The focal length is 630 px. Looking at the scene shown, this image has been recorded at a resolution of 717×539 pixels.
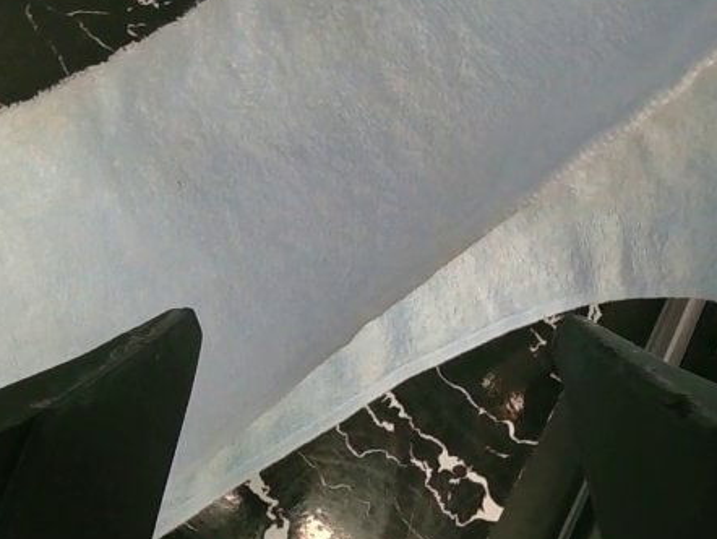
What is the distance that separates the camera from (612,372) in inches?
4.52

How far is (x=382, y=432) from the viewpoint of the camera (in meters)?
0.274

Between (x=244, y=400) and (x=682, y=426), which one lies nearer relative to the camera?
(x=682, y=426)

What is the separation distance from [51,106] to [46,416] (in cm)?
22.0

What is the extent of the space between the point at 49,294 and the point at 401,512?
16.6 centimetres

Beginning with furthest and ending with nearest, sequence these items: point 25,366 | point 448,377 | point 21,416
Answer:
point 448,377
point 25,366
point 21,416

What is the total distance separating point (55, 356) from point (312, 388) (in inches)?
3.93

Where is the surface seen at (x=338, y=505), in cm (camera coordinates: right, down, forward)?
(-0.8, 9.6, 26.0)

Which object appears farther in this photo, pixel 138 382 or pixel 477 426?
pixel 477 426

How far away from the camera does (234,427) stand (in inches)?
10.05

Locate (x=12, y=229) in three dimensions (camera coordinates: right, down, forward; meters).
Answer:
(-0.134, -0.016, 0.249)

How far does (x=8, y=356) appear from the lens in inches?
9.34

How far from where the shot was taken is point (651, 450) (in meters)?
0.099

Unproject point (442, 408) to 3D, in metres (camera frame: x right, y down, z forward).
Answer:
(0.038, 0.063, 0.286)

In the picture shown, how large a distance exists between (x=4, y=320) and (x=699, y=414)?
0.236 m

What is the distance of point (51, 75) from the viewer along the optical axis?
0.889 feet

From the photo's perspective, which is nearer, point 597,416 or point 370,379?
point 597,416

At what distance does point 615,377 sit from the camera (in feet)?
0.374

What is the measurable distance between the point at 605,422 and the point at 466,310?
18.1cm

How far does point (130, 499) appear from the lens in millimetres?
112

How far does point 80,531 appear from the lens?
3.72 inches

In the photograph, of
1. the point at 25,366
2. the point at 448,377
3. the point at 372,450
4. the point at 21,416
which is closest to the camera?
the point at 21,416

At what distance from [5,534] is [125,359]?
0.124ft
